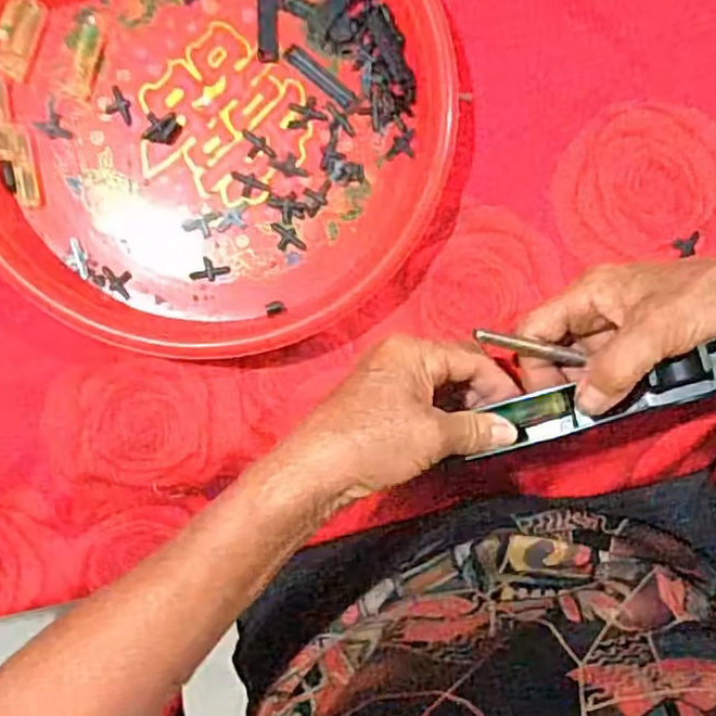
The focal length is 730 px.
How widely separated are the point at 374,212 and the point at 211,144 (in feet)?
0.301

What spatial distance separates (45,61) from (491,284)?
0.259 m

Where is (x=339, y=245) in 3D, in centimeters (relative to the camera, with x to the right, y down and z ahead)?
(-0.6, -5.8, 40.8)

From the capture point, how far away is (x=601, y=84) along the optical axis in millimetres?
397

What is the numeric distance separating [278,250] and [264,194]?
2.9 centimetres

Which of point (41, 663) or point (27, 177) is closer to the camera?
point (41, 663)

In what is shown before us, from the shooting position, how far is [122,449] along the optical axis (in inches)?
16.42

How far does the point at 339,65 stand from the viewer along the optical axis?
1.355 ft

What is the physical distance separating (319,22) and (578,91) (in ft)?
0.466

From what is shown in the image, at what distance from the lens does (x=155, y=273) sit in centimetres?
41.4

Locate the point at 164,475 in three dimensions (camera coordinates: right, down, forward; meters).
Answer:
(-0.103, 0.068, 0.418)

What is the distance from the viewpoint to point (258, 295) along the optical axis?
0.409m

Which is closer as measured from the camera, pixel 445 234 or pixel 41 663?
pixel 41 663

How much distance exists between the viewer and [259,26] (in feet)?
1.368

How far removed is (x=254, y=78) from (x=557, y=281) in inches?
7.60

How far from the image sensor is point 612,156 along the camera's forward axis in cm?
39.5

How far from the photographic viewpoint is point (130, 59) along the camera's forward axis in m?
0.421

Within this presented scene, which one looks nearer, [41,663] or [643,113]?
[41,663]

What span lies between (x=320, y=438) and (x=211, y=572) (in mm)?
69

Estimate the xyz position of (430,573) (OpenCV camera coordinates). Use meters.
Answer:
(0.042, 0.120, 0.387)

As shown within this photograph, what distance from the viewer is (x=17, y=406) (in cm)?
42.2
